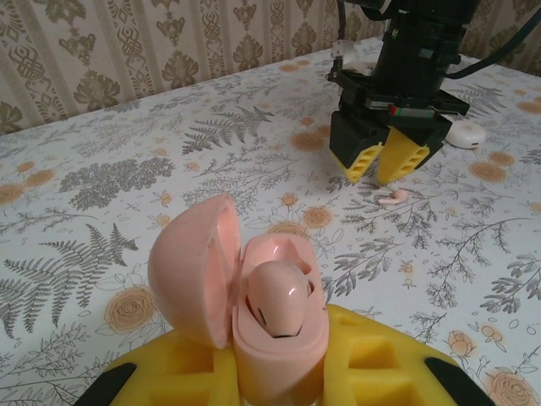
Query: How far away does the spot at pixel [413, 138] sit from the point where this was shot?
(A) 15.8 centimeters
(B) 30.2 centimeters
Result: B
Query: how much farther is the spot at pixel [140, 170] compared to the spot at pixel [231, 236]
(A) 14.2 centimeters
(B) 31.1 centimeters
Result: B
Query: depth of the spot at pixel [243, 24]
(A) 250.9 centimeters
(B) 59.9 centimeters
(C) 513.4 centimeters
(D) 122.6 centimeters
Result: B
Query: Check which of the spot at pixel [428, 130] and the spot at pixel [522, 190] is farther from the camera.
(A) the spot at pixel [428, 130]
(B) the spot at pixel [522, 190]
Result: B
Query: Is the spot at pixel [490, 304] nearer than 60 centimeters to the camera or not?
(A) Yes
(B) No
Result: A
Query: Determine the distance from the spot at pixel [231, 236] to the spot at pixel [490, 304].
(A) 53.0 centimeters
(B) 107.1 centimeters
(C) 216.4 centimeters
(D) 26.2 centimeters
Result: D
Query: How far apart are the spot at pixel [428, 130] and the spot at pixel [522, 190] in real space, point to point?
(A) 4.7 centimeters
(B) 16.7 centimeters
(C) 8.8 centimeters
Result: B
